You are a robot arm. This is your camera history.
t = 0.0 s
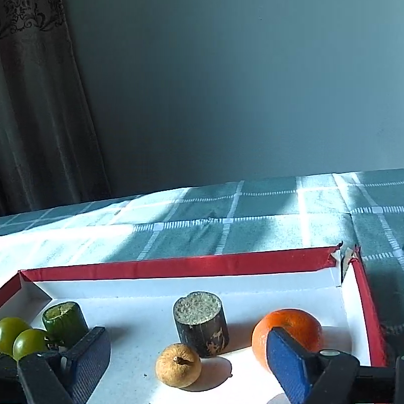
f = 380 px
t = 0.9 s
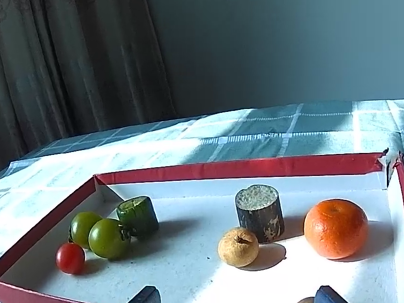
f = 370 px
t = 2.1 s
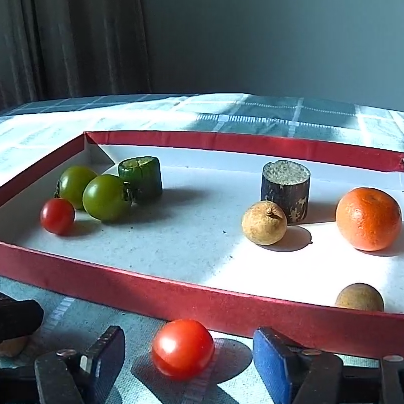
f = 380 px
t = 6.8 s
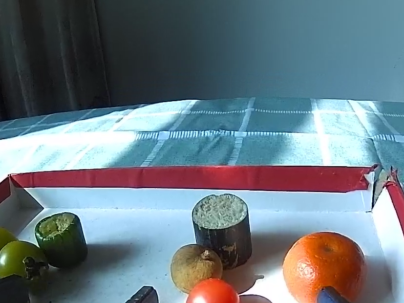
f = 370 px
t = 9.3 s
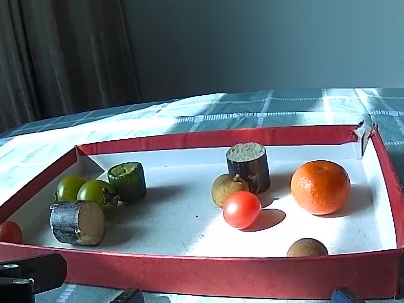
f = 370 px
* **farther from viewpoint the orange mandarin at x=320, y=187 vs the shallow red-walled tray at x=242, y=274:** the orange mandarin
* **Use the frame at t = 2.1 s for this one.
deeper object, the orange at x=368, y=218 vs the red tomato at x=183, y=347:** the orange
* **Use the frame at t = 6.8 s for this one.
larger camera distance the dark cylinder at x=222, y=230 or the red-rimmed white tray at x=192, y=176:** the red-rimmed white tray
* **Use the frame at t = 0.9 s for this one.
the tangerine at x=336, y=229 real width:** 1.7 inches
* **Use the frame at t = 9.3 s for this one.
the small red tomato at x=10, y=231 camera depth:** 10.4 inches
